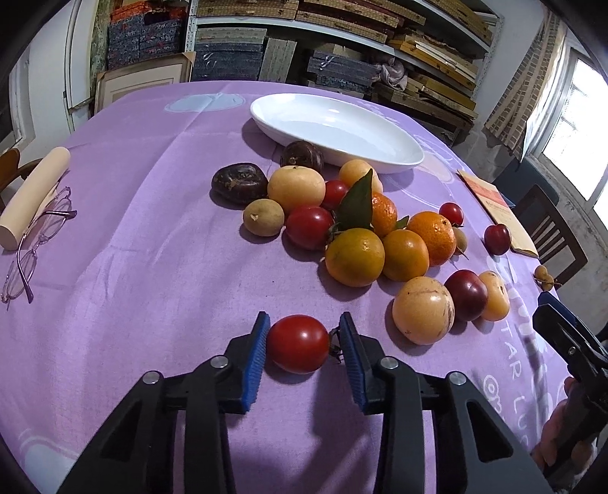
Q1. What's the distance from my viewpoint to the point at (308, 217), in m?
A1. Roughly 0.149 metres.

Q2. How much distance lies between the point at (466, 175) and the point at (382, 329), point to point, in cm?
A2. Roughly 44.0 centimetres.

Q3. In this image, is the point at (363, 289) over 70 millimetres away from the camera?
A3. Yes.

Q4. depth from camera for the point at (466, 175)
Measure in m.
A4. Roughly 0.384 metres.

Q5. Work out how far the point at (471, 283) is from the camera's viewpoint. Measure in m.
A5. Roughly 0.139 metres.

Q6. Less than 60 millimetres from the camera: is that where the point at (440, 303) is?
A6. No.

